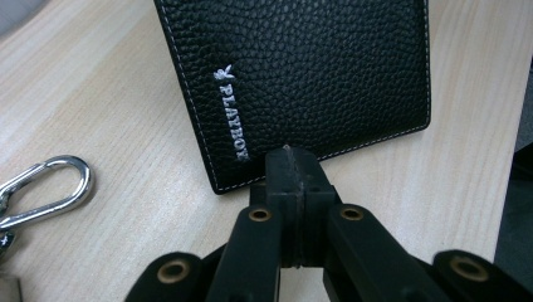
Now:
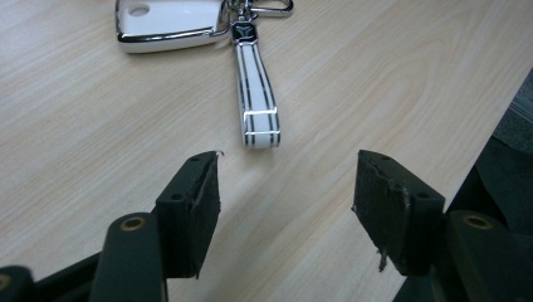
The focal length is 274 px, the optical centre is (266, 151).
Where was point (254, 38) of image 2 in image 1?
out of view
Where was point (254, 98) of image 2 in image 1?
out of view
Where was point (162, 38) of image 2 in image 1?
out of view
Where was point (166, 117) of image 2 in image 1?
out of view
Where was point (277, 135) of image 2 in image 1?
out of view
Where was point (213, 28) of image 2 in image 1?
out of view
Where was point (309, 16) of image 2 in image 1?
[130, 184]
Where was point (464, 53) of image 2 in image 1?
[408, 151]
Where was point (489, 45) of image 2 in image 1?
[444, 118]
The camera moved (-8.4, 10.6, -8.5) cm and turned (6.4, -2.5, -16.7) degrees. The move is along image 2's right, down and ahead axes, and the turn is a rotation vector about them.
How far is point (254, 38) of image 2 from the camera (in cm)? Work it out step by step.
Same point in image 1: out of view, so can't triangulate
Depth ≈ 17.0 cm
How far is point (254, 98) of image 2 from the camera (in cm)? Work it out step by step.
Same point in image 1: out of view, so can't triangulate
Depth ≈ 14.0 cm
